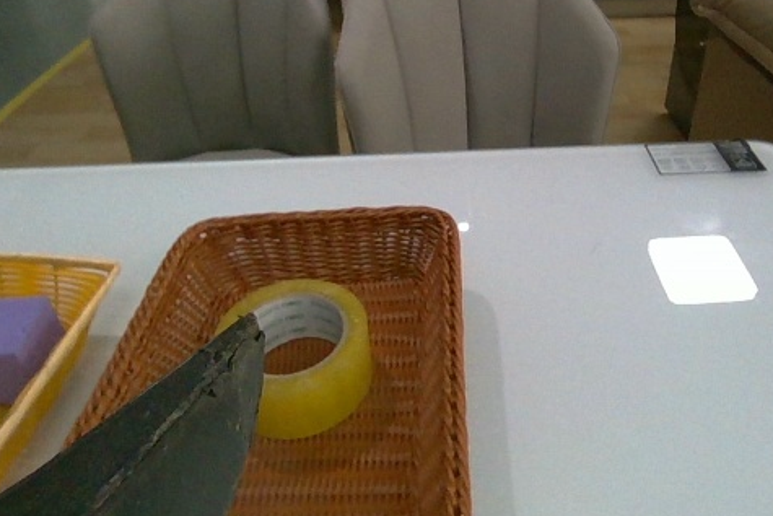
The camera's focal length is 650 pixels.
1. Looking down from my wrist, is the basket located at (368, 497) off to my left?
Yes
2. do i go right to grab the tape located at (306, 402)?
No
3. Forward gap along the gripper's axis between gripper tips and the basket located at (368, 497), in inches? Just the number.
7.6
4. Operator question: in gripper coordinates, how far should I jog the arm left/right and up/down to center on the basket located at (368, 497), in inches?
3.2 to the left and 12.5 down
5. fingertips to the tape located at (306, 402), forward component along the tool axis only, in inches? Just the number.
9.6
